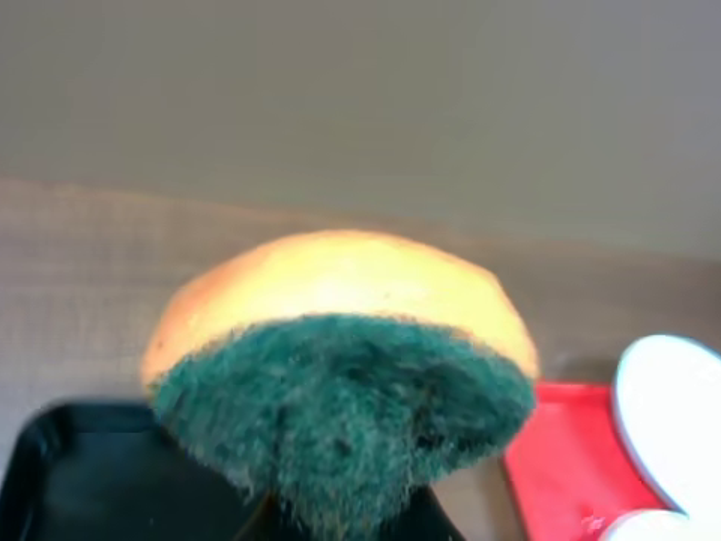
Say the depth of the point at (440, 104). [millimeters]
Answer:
450 millimeters.
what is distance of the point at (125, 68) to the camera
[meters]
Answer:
0.377 meters.
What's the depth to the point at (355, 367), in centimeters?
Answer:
6.7 centimeters.
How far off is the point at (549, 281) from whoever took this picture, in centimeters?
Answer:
56.0 centimeters.
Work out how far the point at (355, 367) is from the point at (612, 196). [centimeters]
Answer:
60.4 centimeters.
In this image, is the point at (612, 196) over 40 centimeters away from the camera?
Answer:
Yes.
